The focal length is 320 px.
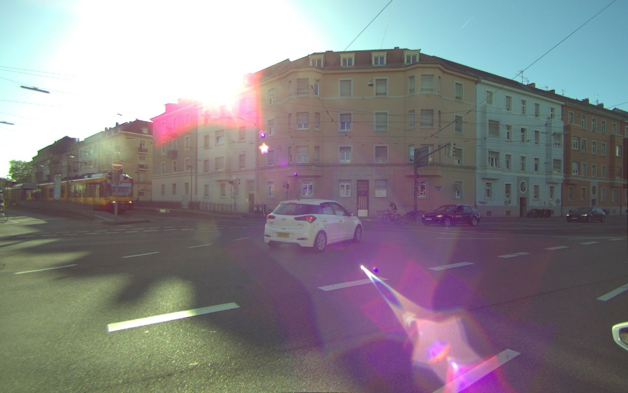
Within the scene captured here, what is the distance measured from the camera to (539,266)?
707cm

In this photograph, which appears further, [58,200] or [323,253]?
[58,200]

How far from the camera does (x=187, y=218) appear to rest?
20.2m

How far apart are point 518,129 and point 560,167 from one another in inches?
428

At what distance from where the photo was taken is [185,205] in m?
34.8

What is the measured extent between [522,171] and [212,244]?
42.5 m

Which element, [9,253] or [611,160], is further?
[611,160]

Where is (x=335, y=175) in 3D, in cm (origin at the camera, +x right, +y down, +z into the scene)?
(198, -238, 3390)

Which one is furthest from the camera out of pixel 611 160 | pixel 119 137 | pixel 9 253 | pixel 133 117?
pixel 133 117

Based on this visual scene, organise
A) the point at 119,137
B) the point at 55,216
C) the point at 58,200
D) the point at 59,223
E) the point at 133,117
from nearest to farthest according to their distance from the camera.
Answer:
the point at 59,223 < the point at 55,216 < the point at 58,200 < the point at 119,137 < the point at 133,117

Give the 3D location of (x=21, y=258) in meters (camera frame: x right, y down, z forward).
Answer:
(-6.19, 1.20, 6.75)

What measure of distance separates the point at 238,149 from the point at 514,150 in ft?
112

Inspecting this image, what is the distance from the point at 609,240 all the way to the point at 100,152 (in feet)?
288

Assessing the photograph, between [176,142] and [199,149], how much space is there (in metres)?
6.89

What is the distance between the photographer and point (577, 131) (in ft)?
154

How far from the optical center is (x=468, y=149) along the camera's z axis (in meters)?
35.6

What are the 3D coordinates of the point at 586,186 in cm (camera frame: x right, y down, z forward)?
(4028, -171, 4807)

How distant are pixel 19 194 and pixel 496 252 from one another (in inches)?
2120

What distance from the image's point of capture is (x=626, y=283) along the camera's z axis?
5863 millimetres

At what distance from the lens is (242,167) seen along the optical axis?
39.6 metres

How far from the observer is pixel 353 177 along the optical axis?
3369 cm

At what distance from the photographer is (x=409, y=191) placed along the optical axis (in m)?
33.1

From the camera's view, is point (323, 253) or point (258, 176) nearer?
point (323, 253)
